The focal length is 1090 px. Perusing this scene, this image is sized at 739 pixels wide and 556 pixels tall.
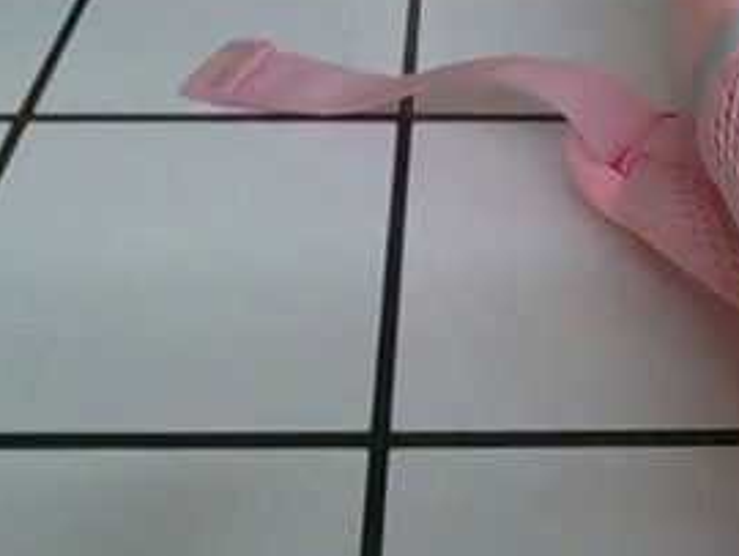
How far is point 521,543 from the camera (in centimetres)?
19.5

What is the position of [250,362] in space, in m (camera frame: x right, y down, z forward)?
(-0.024, 0.017, 0.229)

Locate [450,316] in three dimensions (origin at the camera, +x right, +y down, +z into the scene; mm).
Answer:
(18, 8, 233)

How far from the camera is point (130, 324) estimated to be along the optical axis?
9.40 inches

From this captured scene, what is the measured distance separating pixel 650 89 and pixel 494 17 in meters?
0.055

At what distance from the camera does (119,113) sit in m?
0.291

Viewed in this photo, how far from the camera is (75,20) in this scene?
12.76 inches

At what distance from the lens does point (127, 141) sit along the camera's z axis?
0.282 m

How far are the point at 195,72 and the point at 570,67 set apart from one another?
0.102 meters

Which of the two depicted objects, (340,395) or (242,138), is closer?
(340,395)

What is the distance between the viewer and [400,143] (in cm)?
27.4

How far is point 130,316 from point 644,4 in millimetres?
175

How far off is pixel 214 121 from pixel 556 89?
8.9cm

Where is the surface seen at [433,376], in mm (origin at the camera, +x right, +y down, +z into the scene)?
(14, 20, 222)

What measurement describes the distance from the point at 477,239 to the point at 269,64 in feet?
0.294

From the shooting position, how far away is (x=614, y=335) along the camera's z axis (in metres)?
0.226

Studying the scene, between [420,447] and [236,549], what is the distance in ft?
0.124

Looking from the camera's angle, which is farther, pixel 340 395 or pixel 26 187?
pixel 26 187

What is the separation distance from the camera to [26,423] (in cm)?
22.3

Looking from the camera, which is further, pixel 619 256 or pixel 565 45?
pixel 565 45

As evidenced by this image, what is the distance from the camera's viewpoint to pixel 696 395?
0.700 ft
